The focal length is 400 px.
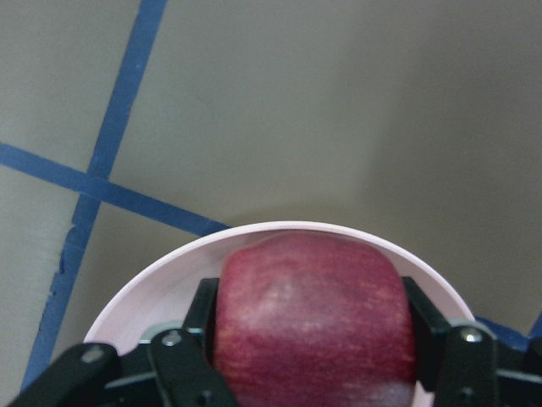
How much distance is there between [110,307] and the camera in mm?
157

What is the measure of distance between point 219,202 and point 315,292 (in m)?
0.076

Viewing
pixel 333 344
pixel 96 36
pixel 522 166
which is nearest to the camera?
pixel 333 344

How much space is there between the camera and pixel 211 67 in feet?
0.525

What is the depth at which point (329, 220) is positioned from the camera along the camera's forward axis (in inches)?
7.01

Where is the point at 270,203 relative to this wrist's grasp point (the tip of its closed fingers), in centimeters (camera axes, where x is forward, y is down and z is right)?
(1.5, -3.8, -1.5)

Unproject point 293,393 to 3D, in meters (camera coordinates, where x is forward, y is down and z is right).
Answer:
(0.106, 0.051, 0.004)

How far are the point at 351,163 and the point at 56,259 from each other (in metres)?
0.137

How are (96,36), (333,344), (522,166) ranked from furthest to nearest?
(522,166)
(96,36)
(333,344)

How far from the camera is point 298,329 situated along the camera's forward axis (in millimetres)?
107

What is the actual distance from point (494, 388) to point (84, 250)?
162mm

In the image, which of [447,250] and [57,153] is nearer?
[57,153]

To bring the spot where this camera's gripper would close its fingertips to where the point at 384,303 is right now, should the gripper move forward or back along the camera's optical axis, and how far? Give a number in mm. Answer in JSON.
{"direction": "back", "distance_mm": 44}

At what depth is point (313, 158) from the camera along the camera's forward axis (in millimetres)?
171

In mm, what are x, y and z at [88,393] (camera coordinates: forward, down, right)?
(92, 45, -44)

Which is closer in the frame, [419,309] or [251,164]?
[419,309]

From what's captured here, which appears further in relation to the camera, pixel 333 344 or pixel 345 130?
pixel 345 130

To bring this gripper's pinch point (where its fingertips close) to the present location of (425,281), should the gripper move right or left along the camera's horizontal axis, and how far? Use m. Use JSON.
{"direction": "right", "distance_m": 0.050}

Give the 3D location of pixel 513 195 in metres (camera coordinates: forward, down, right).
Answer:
(0.181, -0.003, 0.108)

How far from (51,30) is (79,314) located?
0.122m

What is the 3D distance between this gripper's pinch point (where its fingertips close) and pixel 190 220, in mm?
60

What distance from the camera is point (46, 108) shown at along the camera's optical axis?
0.160 meters

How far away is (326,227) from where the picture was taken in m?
0.153

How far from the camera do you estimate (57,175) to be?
0.167 m

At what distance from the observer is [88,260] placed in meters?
0.177

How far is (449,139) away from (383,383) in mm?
110

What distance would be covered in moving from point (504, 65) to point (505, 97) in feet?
0.043
